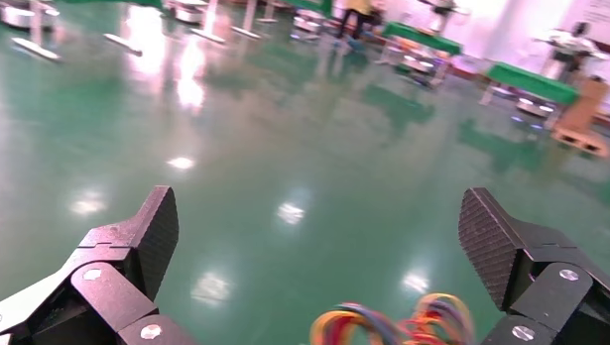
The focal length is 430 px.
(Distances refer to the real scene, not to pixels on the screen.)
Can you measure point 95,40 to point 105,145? about 6.7 ft
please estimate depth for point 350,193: about 8.6 ft
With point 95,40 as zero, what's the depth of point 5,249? about -7.7 ft
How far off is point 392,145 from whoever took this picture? about 11.1 ft
